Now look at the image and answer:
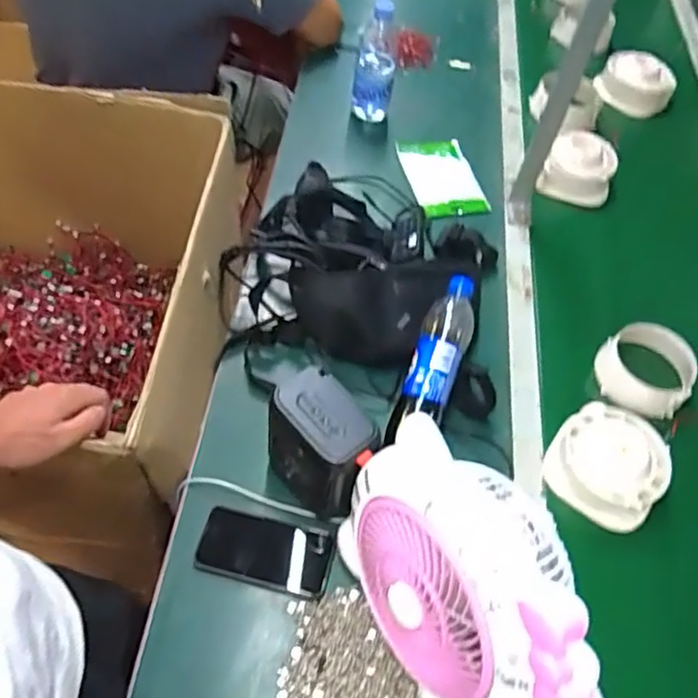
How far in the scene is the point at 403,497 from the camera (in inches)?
21.37

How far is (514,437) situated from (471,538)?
1.117ft

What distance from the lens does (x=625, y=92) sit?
3.972ft

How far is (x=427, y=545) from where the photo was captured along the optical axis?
521 mm

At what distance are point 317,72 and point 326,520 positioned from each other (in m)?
0.87

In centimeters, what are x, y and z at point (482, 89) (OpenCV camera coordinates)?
(28.1, -54.6, 133.4)

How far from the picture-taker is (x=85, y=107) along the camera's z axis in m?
0.89

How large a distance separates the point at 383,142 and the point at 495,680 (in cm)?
91.8

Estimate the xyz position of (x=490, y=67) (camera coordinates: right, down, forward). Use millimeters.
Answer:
(298, -591, 1337)

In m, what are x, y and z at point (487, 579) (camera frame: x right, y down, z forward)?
(0.105, 0.175, 0.470)

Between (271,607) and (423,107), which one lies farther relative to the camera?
(423,107)

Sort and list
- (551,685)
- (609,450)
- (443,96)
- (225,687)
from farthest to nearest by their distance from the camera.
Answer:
(443,96), (609,450), (225,687), (551,685)

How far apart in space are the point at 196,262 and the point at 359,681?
0.52 metres

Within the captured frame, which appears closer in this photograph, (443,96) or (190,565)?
(190,565)

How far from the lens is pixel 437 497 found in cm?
50.8

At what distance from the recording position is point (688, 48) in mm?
1304

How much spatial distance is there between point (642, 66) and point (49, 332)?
1176mm

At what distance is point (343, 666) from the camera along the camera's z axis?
2.054 feet

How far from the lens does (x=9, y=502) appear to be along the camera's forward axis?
2.378ft

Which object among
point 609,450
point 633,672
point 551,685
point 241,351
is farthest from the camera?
point 633,672

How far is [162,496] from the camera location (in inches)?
28.60

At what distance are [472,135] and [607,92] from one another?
267 millimetres
